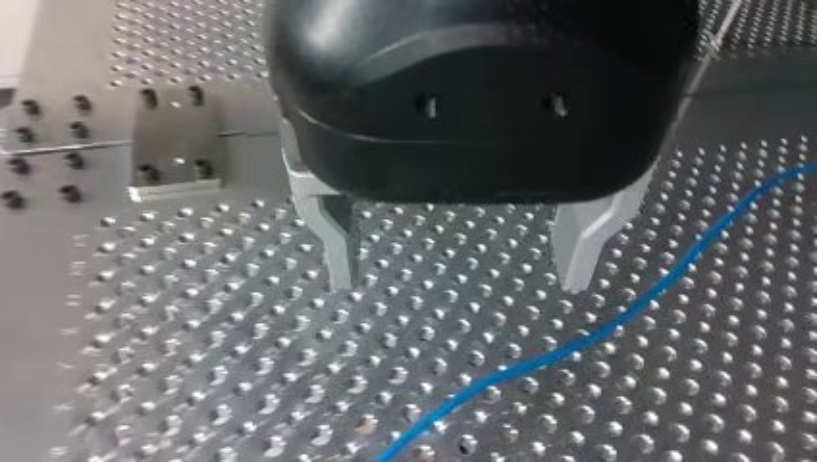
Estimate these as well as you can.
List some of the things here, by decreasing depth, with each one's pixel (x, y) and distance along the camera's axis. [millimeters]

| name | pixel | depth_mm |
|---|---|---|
| metal plate | [85, 68] | 420 |
| black bolt | [195, 93] | 398 |
| black bolt | [149, 97] | 389 |
| black bolt | [81, 102] | 386 |
| black bolt | [29, 106] | 377 |
| black bolt | [78, 129] | 369 |
| metal plate | [178, 147] | 365 |
| black bolt | [24, 133] | 360 |
| black bolt | [203, 168] | 351 |
| black bolt | [74, 160] | 349 |
| black bolt | [18, 164] | 346 |
| black bolt | [147, 174] | 341 |
| black bolt | [70, 193] | 330 |
| black bolt | [12, 199] | 323 |
| metal plate | [205, 333] | 283 |

